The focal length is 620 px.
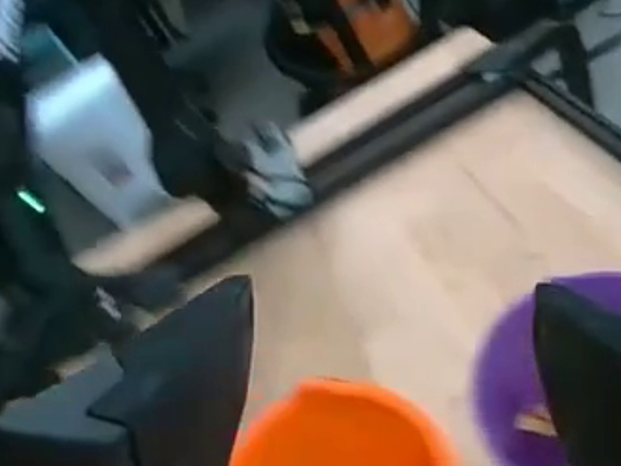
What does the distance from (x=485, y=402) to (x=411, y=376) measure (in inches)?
6.37

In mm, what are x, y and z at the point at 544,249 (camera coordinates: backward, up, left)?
(-538, -14, -209)

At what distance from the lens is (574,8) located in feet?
6.722

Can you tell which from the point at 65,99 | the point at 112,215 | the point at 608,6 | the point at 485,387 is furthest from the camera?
the point at 112,215

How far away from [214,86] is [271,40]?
27.73 inches

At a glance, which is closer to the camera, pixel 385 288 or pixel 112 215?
pixel 385 288

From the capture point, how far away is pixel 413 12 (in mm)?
2156

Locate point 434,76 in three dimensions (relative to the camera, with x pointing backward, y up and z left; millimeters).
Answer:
(-777, 202, -161)

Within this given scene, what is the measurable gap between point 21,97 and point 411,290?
36.7cm

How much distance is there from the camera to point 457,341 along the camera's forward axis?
0.522m

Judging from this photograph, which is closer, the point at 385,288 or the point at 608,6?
the point at 385,288

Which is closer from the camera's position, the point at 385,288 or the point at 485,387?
the point at 485,387

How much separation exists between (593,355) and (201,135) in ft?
1.971

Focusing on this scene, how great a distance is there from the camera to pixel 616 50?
1.854 metres

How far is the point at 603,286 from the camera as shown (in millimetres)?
374

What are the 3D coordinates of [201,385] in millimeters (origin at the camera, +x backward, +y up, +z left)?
(-77, -19, 13)

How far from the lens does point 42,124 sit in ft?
7.226

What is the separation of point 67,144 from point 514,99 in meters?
1.907

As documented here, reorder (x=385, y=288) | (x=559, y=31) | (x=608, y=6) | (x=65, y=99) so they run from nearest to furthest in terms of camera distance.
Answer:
(x=385, y=288) → (x=559, y=31) → (x=608, y=6) → (x=65, y=99)

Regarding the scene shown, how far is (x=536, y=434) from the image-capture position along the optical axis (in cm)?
38.3

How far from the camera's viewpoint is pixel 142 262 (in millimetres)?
801

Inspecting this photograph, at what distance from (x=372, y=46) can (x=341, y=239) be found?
1505 millimetres

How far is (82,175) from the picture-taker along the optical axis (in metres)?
2.336
